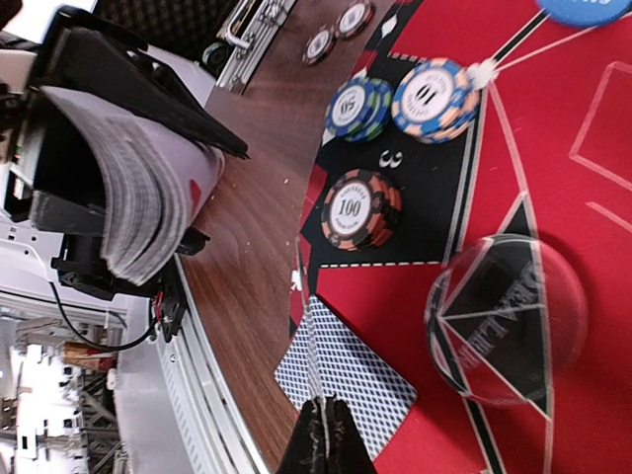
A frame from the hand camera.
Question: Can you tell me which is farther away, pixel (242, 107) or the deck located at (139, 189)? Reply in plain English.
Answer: Probably pixel (242, 107).

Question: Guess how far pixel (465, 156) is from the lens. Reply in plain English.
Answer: Estimated at 13.3 cm.

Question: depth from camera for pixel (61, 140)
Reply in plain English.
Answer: The depth is 10.7 cm.

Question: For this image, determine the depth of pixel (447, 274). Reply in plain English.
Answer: Approximately 12.6 cm.

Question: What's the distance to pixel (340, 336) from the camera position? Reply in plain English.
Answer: I'd estimate 16.4 cm.

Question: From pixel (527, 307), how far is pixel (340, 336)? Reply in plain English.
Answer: Best guess: 9.4 cm.

